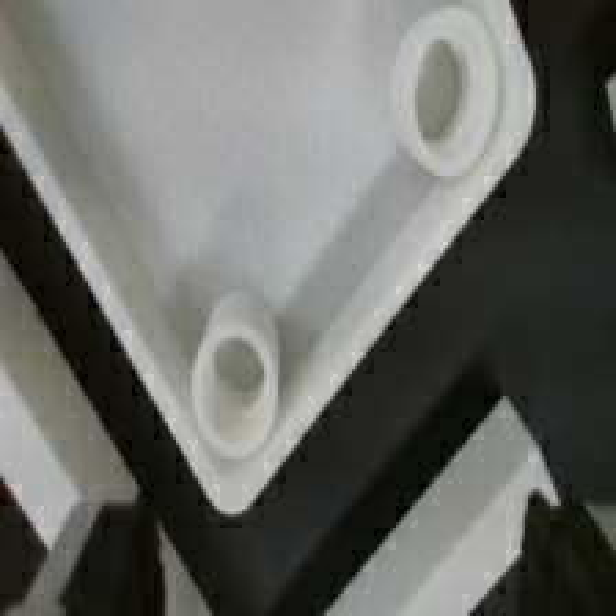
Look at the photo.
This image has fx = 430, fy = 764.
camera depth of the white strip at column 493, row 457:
19.4 cm
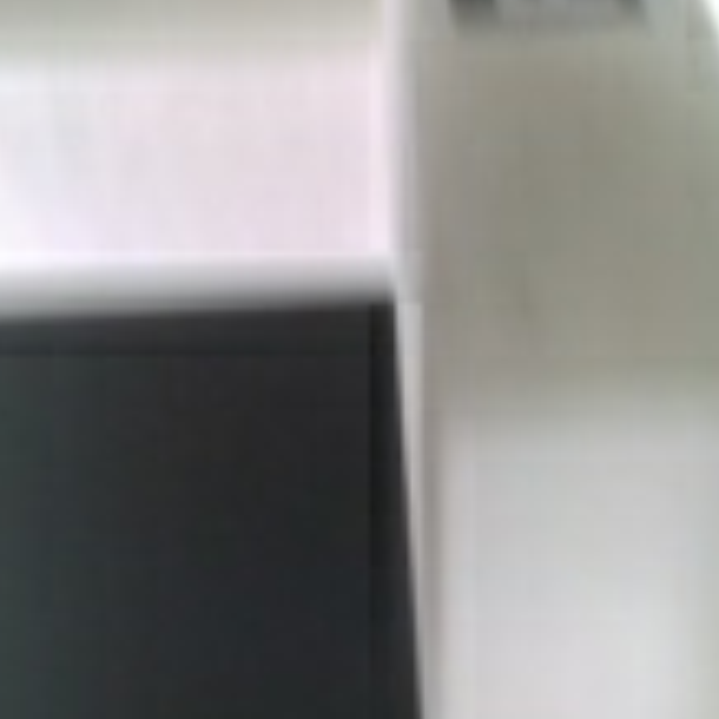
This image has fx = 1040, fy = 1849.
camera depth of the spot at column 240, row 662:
28.6 cm
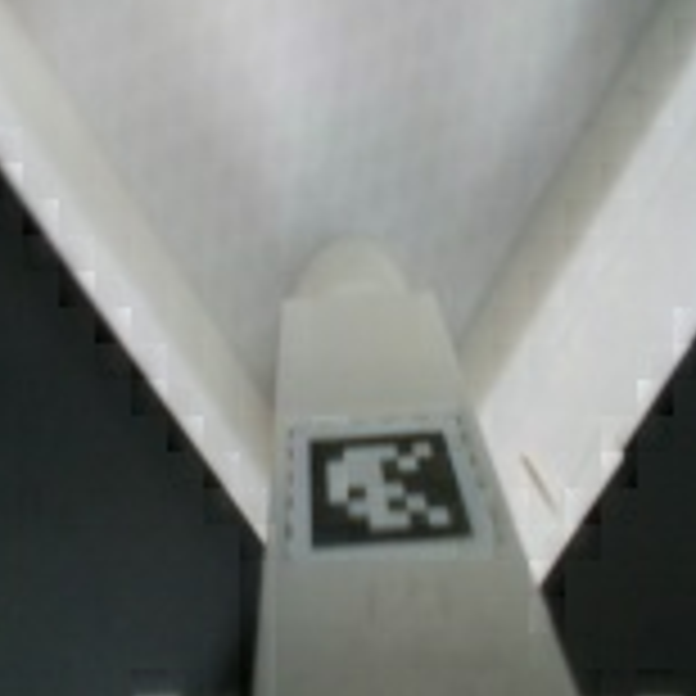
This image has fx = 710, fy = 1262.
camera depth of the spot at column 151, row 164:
16.6 cm
